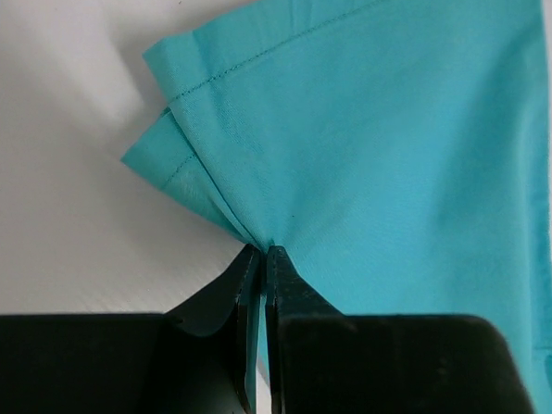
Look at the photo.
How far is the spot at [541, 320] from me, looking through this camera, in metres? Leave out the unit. 0.222
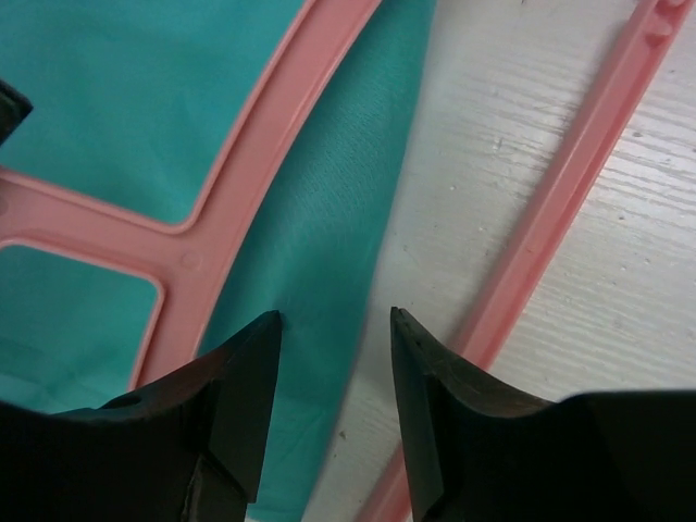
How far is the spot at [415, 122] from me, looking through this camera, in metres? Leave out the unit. 0.169
